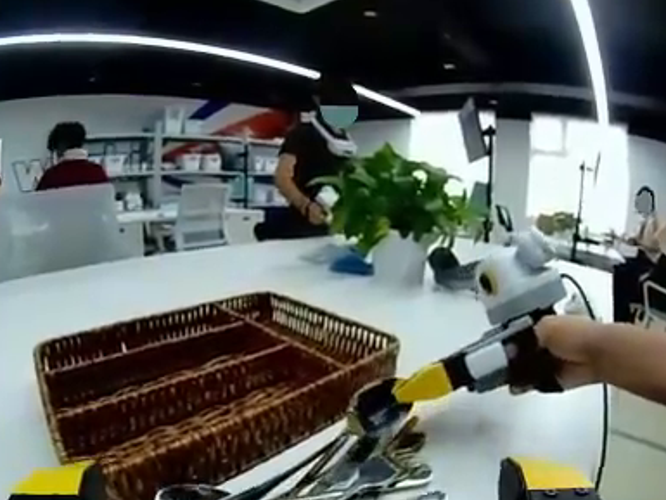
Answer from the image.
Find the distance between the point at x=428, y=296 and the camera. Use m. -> approximately 0.761 meters
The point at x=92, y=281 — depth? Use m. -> approximately 0.744 meters
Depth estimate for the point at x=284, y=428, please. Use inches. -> approximately 10.4 inches
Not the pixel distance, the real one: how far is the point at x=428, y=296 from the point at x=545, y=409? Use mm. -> approximately 430 millimeters
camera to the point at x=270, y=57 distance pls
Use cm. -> approximately 370.5 centimeters
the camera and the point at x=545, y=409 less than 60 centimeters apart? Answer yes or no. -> yes
